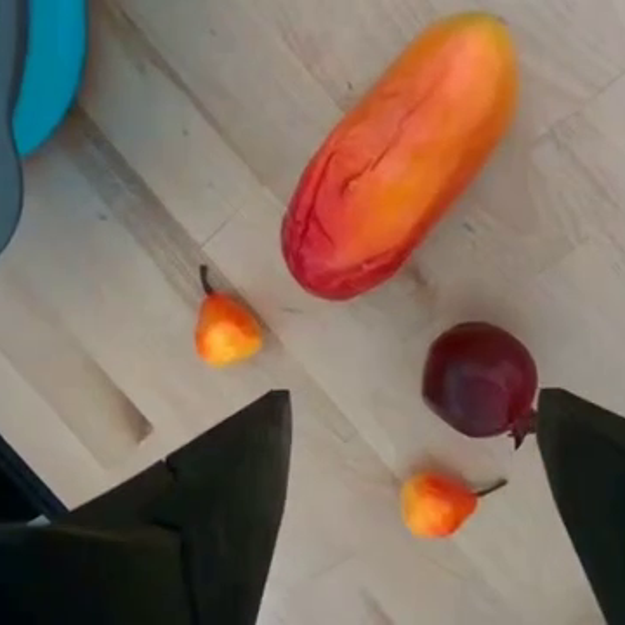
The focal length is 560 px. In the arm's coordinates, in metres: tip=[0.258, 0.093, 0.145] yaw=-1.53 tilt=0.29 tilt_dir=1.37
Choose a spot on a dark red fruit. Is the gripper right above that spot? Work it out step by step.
Dark red fruit: at (481, 367)
Where the gripper would land: (478, 267)
Offset right in the picture ~ 0.007 m
Offset up in the picture ~ -0.032 m
Picture right, in the arm's axes = (cos(yaw), sin(yaw)) = (cos(-1.53), sin(-1.53)) = (0.041, -0.999)
Picture up, in the arm's axes = (-sin(yaw), cos(yaw)) = (0.999, 0.041)
Move = offset right * picture right + offset up * picture up = 0.007 * (0.041, -0.999) + (-0.032) * (0.999, 0.041) = (-0.032, -0.008) m
New position = tip + move = (0.258, 0.093) + (-0.032, -0.008) = (0.226, 0.085) m
Length of the move = sqrt((-0.032)**2 + (-0.008)**2) = 0.033 m
Lined up (within 0.02 m)? 0.033 >= 0.02, so no
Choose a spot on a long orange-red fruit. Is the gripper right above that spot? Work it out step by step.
Long orange-red fruit: at (403, 153)
Where the gripper would land: (478, 267)
Offset right in the picture ~ -0.023 m
Offset up in the picture ~ 0.048 m
Picture right, in the arm's axes = (cos(yaw), sin(yaw)) = (cos(-1.53), sin(-1.53)) = (0.041, -0.999)
Picture up, in the arm's axes = (-sin(yaw), cos(yaw)) = (0.999, 0.041)
Move = offset right * picture right + offset up * picture up = -0.023 * (0.041, -0.999) + 0.048 * (0.999, 0.041) = (0.047, 0.025) m
New position = tip + move = (0.258, 0.093) + (0.047, 0.025) = (0.305, 0.118) m
Length of the move = sqrt(0.047**2 + 0.025**2) = 0.053 m
Lined up (within 0.02 m)? 0.053 >= 0.02, so no
